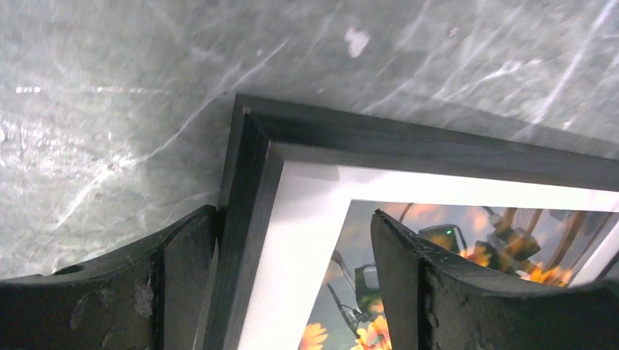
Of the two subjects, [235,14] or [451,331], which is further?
[235,14]

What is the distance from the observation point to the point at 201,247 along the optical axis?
118mm

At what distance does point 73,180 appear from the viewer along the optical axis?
0.436 ft

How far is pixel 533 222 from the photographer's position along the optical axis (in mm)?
260

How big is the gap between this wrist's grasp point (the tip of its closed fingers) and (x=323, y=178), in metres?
0.026

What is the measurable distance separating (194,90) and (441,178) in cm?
14.8

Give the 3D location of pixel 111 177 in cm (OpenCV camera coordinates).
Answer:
(-8.7, 0.0, 13.7)

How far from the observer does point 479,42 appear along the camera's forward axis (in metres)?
0.167

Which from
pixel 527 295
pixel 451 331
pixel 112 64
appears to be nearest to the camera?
pixel 527 295

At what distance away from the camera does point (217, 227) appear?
0.143 meters

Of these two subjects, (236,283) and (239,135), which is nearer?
(239,135)

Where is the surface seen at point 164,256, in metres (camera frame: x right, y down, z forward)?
(-0.041, 0.022, 0.089)

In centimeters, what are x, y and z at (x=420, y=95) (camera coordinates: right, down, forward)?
(6.0, -4.4, 17.0)

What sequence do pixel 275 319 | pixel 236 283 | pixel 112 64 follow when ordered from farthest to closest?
1. pixel 275 319
2. pixel 236 283
3. pixel 112 64

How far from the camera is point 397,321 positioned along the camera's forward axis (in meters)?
0.105

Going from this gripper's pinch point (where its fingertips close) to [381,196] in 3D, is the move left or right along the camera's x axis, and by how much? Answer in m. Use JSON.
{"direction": "right", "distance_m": 0.049}

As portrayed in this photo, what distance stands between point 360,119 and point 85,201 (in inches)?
5.27

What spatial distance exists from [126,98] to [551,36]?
22.6 cm

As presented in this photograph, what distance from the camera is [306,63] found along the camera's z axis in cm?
14.2

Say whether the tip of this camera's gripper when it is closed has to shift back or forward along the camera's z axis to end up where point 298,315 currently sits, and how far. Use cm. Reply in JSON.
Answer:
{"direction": "forward", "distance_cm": 7.3}

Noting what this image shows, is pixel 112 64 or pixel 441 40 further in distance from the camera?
pixel 441 40

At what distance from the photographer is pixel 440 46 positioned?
160mm

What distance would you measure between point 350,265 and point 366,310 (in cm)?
5.9

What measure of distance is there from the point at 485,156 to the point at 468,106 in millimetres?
31

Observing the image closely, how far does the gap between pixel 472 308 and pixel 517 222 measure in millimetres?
239

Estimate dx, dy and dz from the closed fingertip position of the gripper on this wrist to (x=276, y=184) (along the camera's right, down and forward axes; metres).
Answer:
(-0.010, -0.014, 0.006)

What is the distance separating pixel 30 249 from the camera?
0.461ft
